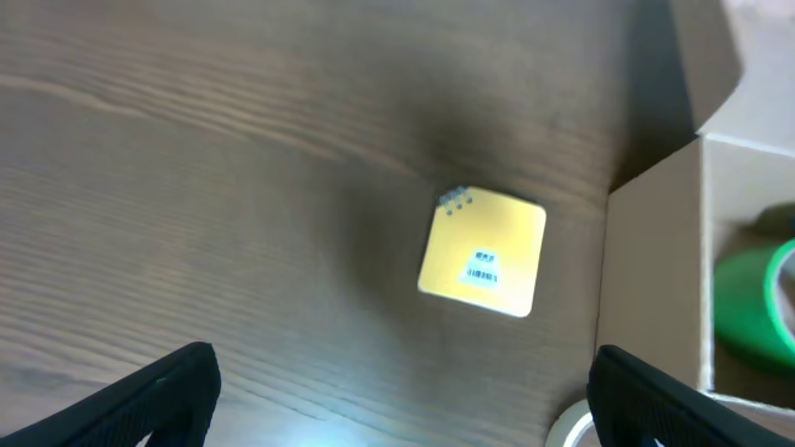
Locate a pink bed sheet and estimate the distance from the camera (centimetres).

no pink bed sheet in this image

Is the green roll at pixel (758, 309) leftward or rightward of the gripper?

right

